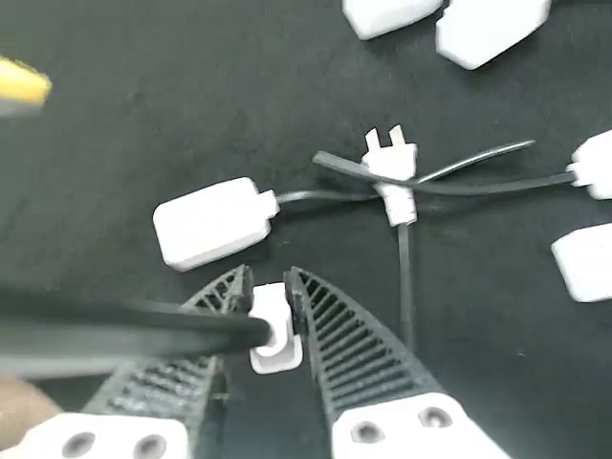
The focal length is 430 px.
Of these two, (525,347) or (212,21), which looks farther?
(212,21)

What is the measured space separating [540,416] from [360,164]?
0.454 ft

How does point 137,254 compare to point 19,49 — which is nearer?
point 137,254

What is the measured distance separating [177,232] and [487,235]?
0.150 metres

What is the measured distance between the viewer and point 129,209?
0.235 metres

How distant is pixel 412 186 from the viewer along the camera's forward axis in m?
0.214

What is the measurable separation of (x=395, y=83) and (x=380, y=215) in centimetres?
7.9

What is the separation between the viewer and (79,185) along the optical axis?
24.3 cm

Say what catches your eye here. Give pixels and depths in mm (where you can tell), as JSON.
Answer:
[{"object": "thin black cable", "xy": [133, 329]}, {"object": "white rectangular socket block", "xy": [208, 222], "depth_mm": 208}, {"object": "loose white two-prong plug", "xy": [393, 163], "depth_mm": 217}]

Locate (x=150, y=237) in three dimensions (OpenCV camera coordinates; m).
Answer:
(-0.079, 0.008, 0.229)

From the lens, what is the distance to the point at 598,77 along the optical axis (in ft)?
0.765

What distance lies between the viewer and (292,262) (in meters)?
0.218

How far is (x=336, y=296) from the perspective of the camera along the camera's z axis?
0.115 metres

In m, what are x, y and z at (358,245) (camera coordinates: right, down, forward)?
(0.029, 0.011, 0.217)

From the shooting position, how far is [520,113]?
23.1cm

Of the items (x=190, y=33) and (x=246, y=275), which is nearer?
(x=246, y=275)

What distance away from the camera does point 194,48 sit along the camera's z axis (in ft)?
0.872

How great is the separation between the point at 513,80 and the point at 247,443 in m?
0.228
